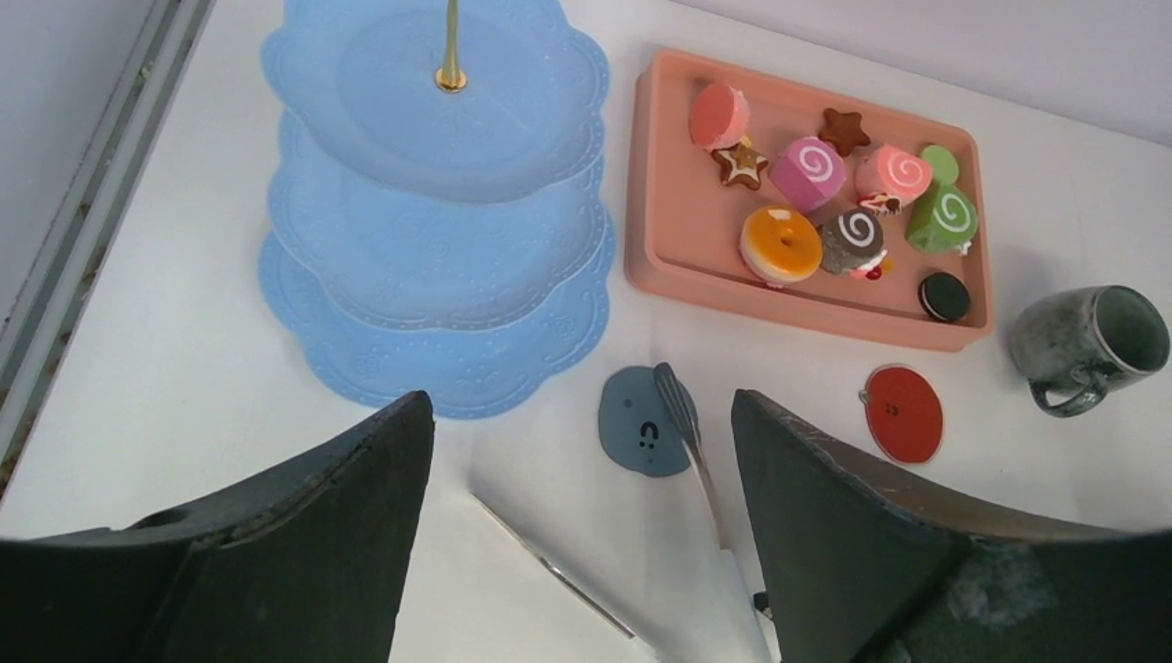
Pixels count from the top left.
- Kindly provide the distance between the orange-topped pastry at x=778, y=234 and the pink tray at x=686, y=213. In cm, please. A rough figure will do. Tell me briefly.
- About 8 cm apart.
- Grasp planning: width of the orange-topped pastry at x=778, y=234, in cm? A rough figure will do. Tell me briefly.
- Roughly 7 cm.
- The pink tray length, in cm? A rough figure will do. Answer in a sentence.
- I'd put the pink tray at 35 cm.
